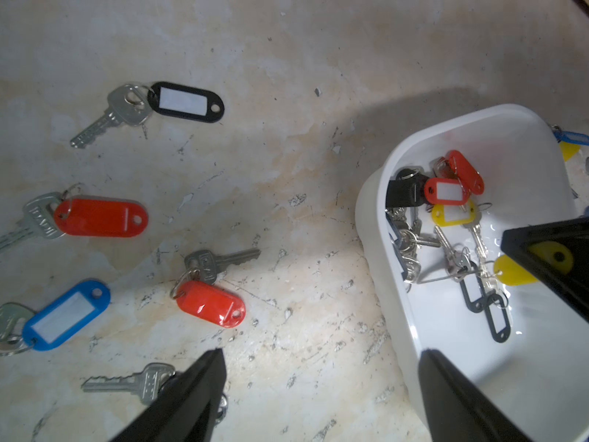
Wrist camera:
Left or right: where is the black tag at x=192, y=103 relative to the jaws? Tell me briefly.
Going by the photo, left.
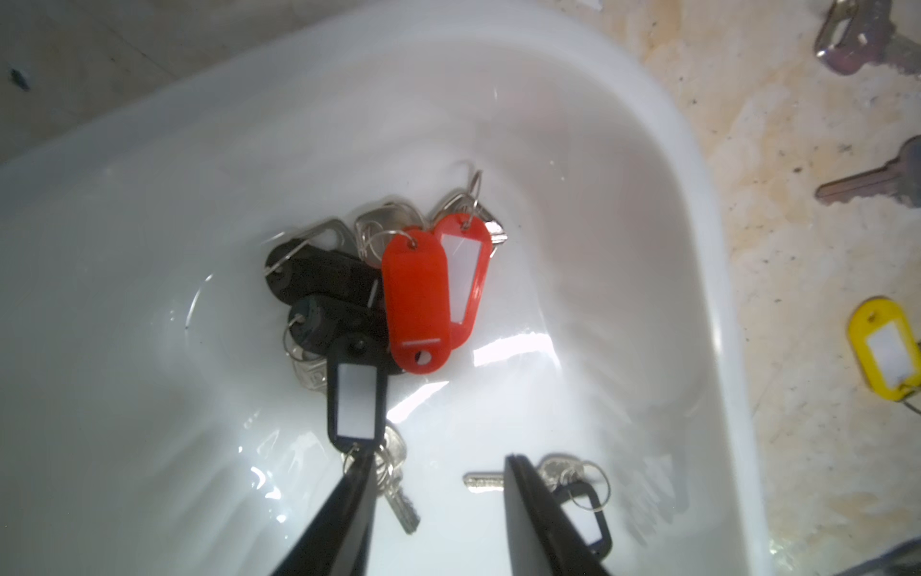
Left or right: where is the black-tagged key at x=356, y=356 relative to the jaws? Tell me briefly.
Going by the photo, left.
